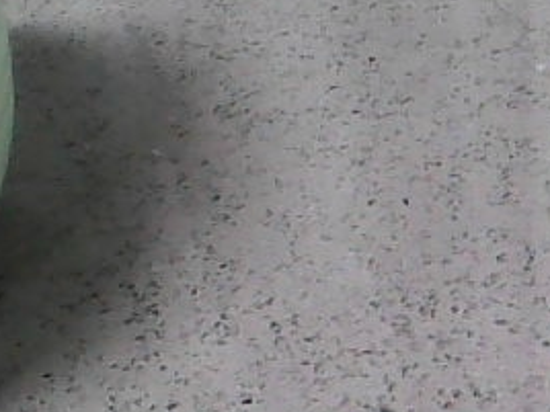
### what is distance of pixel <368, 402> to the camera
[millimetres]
270 mm.

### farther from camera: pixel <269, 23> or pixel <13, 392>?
Pixel <269, 23>.

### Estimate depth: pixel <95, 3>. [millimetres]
441 mm.

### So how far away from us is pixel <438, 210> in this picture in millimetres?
316 mm.

